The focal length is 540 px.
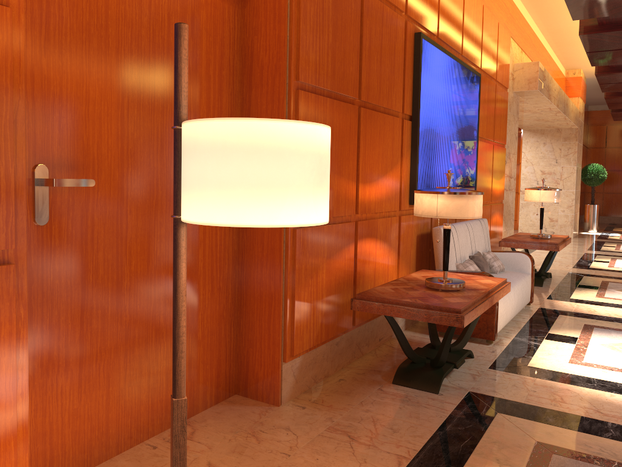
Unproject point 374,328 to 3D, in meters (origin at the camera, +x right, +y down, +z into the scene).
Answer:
(0.50, 0.92, 4.26)

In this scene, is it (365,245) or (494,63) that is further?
(494,63)

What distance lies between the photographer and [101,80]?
2.39 meters

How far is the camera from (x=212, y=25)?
2.97 meters

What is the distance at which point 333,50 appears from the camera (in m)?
3.38

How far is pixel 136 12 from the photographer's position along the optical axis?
2.53 m

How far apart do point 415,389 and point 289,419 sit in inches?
36.4

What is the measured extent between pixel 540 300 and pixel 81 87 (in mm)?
5506

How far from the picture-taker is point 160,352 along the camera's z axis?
2.77 meters

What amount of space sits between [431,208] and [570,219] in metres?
11.5

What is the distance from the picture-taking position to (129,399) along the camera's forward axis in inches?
103

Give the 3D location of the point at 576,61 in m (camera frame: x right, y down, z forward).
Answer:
(6.13, -3.47, 12.41)

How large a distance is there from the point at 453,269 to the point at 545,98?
5.40 meters

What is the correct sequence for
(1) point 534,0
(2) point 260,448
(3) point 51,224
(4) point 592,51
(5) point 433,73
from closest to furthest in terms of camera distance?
(3) point 51,224, (2) point 260,448, (5) point 433,73, (4) point 592,51, (1) point 534,0

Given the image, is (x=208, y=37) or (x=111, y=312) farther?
(x=208, y=37)

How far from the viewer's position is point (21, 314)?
1.77 m

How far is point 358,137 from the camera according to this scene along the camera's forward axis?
12.4 ft

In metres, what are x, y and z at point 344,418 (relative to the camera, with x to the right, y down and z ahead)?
(0.19, 1.15, 3.02)

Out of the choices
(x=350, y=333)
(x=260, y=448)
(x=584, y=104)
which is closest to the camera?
(x=260, y=448)

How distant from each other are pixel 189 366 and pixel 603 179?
49.3 ft

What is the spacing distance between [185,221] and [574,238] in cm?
1428

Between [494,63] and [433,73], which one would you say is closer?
[433,73]

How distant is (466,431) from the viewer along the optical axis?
9.47 ft
